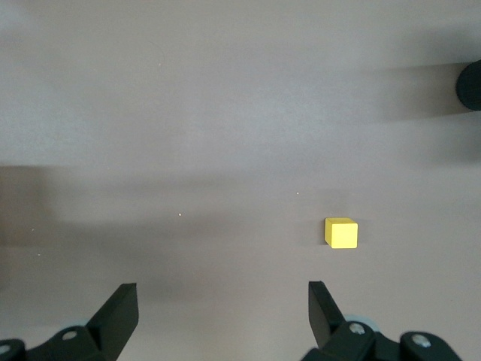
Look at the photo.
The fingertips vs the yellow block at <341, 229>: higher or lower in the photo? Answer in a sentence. In the photo, the fingertips appear lower than the yellow block at <341, 229>.
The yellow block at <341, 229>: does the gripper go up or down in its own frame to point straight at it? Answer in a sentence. In the gripper's frame, the vertical direction toward the yellow block at <341, 229> is down.
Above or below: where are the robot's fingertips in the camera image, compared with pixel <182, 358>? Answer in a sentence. In the camera image, the robot's fingertips are above pixel <182, 358>.
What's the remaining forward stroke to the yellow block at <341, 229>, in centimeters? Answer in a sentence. The forward offset of the yellow block at <341, 229> from the gripper's fingertips along the tool axis is 38.7 centimeters.
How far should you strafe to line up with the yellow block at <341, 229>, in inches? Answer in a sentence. Relative to the jaws, the side-to-side position of the yellow block at <341, 229> is 8.1 inches right.
